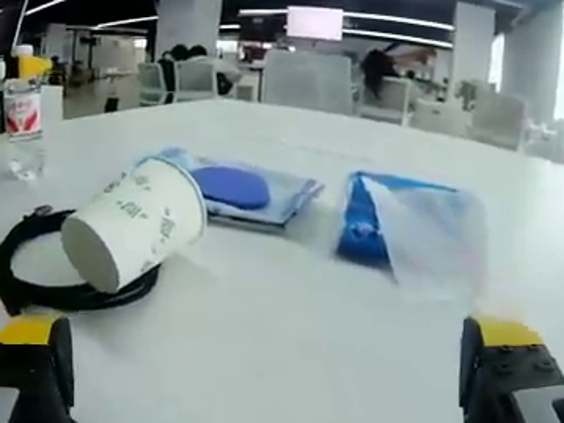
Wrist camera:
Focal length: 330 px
The tipped cup at pixel x=123, y=233 is at a depth of 6.8 inches.
The camera sees the spot at pixel x=261, y=368 at a depth of 6.6 inches.
Of the pair the spot at pixel x=115, y=162 and the bottle at pixel x=24, y=125, the one farther out is the spot at pixel x=115, y=162.
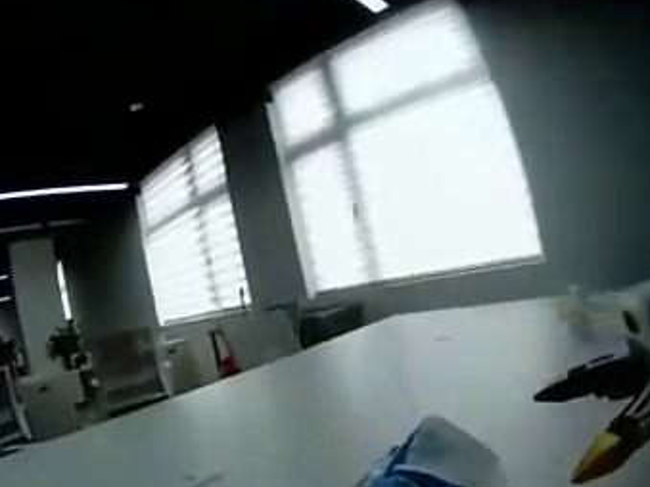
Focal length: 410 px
The spot at pixel x=290, y=148 is at a depth of 126.2 inches.
The camera sees the spot at pixel x=175, y=305 at a depth of 165.2 inches.
Of the pair the spot at pixel x=432, y=451 and the spot at pixel x=420, y=332, the one farther out is the spot at pixel x=420, y=332.
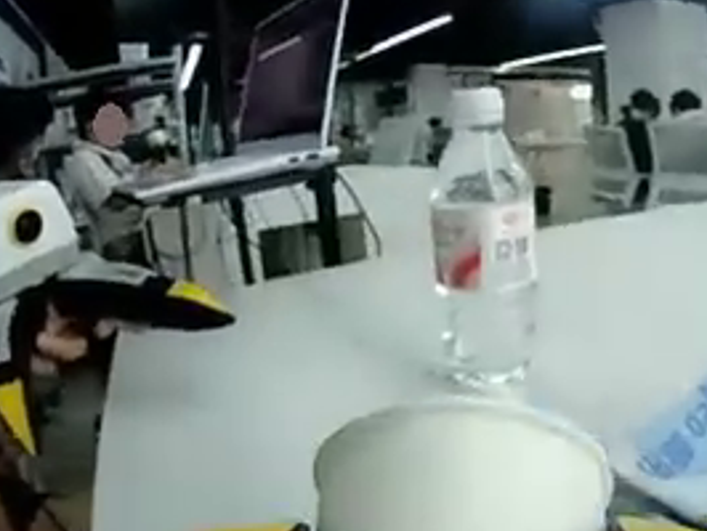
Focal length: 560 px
The spot at pixel x=524, y=370 is at a depth of 13.2 inches.
The camera sees the spot at pixel x=665, y=70 at a depth of 180.5 inches.
Of the pair the spot at pixel x=354, y=354 and the spot at pixel x=530, y=120, the one farther out is the spot at pixel x=530, y=120.
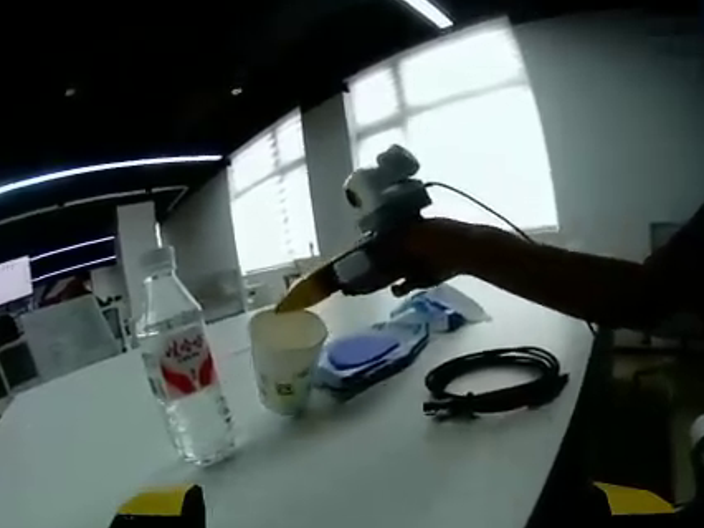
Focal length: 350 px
The table at pixel x=361, y=520 is at a depth of 6.1 inches.
The camera sees the spot at pixel x=182, y=396 at a depth of 9.1 inches.
Of the pair the spot at pixel x=202, y=446 and the paper cup at pixel x=286, y=361, the one farther out is the paper cup at pixel x=286, y=361.
